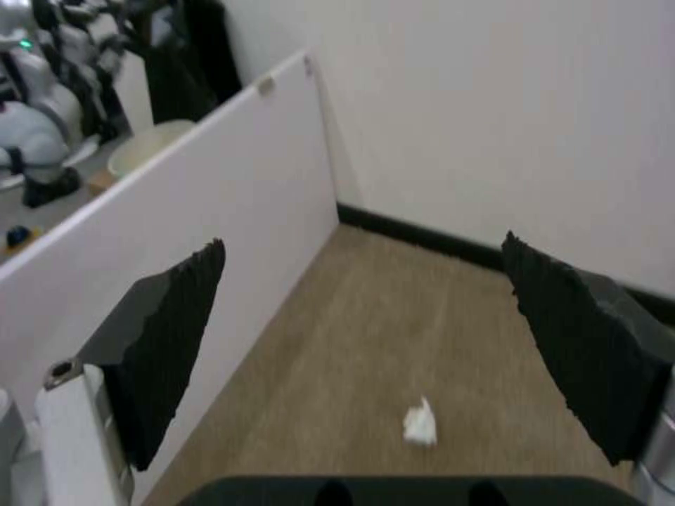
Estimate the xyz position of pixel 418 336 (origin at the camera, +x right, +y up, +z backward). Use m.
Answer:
(0.183, -0.138, -0.759)

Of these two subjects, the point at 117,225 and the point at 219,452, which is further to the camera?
the point at 219,452

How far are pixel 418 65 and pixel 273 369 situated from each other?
57.6 centimetres

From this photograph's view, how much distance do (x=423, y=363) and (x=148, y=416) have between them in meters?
0.69

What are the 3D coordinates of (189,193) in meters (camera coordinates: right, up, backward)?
(-0.260, 0.079, -0.603)

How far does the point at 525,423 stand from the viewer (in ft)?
2.02

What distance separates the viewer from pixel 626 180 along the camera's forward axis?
0.60 metres

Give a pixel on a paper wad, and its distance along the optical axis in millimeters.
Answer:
[420, 425], 615 millimeters

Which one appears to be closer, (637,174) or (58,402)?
(58,402)

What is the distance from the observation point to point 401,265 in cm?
89.3

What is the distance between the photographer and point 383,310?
81.8 cm

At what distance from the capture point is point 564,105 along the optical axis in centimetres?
59.4

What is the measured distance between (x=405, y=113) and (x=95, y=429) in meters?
0.78

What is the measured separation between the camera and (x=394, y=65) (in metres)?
0.73

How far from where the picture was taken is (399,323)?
788mm

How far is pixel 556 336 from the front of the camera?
98 mm

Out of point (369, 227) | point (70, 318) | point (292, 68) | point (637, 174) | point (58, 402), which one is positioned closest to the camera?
point (58, 402)

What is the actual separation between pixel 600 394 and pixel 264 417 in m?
0.69
